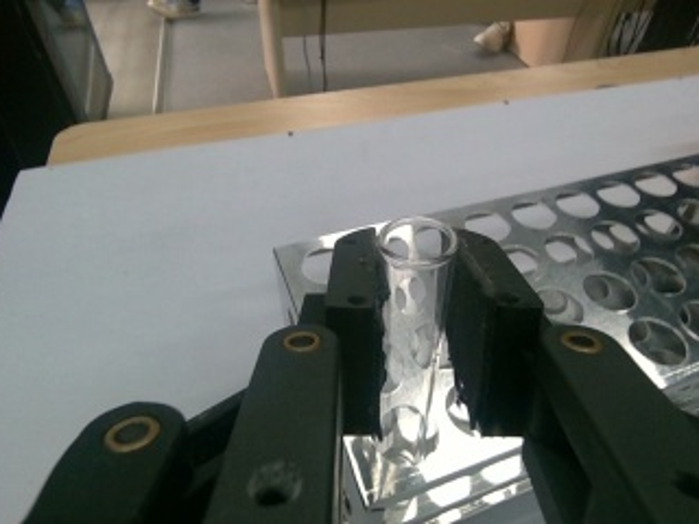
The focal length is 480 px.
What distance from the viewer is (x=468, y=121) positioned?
40.5 cm

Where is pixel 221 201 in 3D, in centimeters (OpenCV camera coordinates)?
(-8.7, -4.1, 32.8)

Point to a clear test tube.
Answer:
(418, 317)

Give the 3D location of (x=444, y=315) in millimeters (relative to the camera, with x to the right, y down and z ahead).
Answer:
(21, 12, 104)

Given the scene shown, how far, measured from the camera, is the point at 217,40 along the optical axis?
2363mm

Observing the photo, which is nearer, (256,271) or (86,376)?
(86,376)

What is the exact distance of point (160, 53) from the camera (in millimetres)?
2247

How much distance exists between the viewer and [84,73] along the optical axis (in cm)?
151.4

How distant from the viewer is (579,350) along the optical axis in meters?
0.071

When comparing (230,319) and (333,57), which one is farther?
(333,57)

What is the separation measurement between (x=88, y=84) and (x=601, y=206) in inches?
67.70

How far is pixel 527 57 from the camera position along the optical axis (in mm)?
2001

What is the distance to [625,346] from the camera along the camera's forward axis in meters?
0.155

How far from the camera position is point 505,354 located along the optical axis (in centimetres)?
8.0

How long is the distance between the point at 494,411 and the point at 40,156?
1.467 m

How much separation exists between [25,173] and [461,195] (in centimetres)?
31.8

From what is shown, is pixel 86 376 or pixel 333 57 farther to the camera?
pixel 333 57
